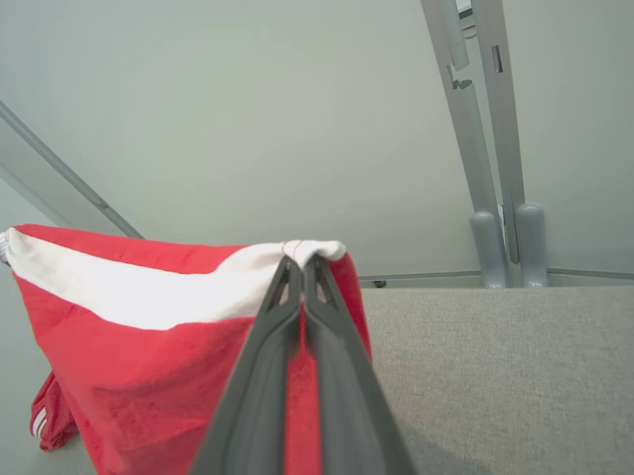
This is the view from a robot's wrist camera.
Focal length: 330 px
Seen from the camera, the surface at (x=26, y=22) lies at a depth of 57.1 cm.
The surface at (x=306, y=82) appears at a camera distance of 51.6 cm.
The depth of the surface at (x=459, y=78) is 45.5 cm.
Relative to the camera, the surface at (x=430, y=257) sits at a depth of 71.3 cm.
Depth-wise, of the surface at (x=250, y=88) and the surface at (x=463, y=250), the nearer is the surface at (x=250, y=88).
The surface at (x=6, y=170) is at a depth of 76.5 cm.
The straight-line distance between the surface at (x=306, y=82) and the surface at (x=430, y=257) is 43.4 cm.
